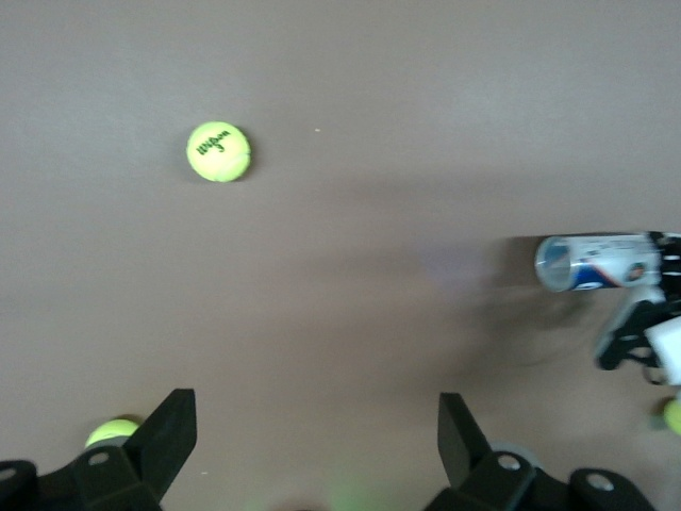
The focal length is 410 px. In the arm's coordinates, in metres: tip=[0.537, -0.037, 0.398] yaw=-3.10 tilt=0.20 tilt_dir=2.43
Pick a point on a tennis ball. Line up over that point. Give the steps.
Tennis ball: pixel (218, 149)
Where the gripper would land: (292, 242)
Gap right in the image ≈ -0.076 m
Gap up in the image ≈ 0.119 m
Image right, in the arm's axes = (cos(yaw), sin(yaw)) = (cos(-3.10), sin(-3.10)) = (-0.999, -0.042)
Image up, in the arm's axes = (-sin(yaw), cos(yaw)) = (0.042, -0.999)
Move = gap right × image right + gap up × image up = -0.076 × (-0.999, -0.042) + 0.119 × (0.042, -0.999) = (0.081, -0.116) m
Target = tip + move = (0.537, -0.037) + (0.081, -0.116) = (0.618, -0.153) m
Length of the move = √(0.081² + (-0.116)²) = 0.141 m
Lined up before the move (within 0.02 m)? 0.141 ≥ 0.02, so no
